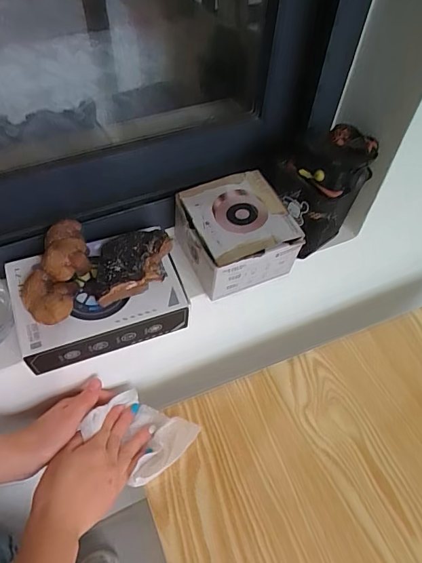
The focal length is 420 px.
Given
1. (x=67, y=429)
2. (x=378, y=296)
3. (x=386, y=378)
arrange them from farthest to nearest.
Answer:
(x=378, y=296) > (x=386, y=378) > (x=67, y=429)

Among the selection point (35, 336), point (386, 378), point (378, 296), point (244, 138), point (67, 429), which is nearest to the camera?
point (35, 336)

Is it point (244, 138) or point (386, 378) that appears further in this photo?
point (386, 378)

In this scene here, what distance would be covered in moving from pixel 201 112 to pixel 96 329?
334mm

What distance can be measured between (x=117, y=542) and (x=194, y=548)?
0.81 m

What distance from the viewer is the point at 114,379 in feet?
1.66

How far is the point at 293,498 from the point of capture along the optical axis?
45.7 centimetres

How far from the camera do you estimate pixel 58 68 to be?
2.346ft

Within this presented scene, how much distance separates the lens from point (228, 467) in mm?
476

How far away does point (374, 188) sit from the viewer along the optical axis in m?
0.44

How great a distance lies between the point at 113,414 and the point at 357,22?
1.521ft

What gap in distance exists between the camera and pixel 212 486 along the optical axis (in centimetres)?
46.3

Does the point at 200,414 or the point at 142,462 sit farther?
the point at 200,414

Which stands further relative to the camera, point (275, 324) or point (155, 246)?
point (275, 324)

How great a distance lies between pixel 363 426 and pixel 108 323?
336mm

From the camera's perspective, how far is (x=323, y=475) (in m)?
0.47

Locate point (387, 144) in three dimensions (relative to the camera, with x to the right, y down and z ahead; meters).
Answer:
(0.172, -0.135, 0.411)

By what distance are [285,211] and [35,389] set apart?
322 mm

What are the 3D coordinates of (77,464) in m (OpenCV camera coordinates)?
(-0.129, 0.177, 0.406)

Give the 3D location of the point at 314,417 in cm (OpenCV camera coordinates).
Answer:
(12.6, 16.6, 51.2)

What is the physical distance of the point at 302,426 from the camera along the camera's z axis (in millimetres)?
504

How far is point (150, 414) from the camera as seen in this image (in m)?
0.50

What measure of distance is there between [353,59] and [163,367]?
405 mm
